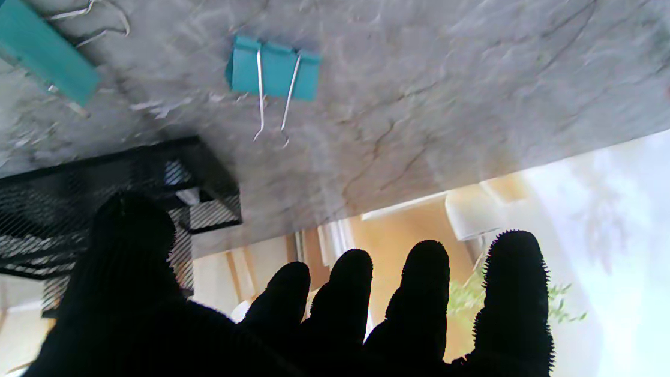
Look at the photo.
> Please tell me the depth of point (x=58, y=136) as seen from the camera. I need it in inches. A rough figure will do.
8
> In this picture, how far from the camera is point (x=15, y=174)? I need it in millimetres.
228
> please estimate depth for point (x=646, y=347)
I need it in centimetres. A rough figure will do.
39
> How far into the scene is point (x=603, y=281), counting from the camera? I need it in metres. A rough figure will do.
0.42
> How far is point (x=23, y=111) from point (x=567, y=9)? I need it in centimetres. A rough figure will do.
33
